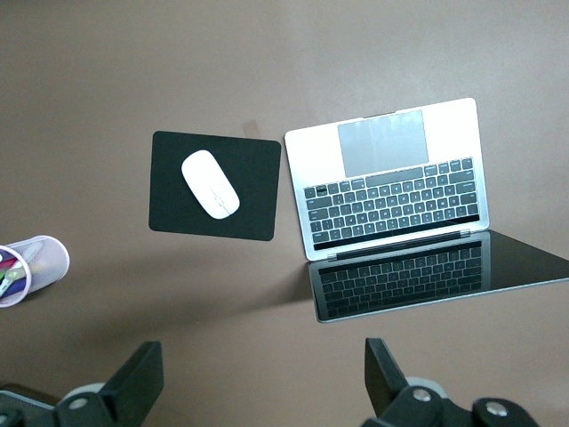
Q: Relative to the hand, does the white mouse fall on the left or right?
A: Left
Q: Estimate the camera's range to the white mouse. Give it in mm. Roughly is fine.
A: About 535 mm
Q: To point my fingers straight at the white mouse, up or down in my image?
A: Up
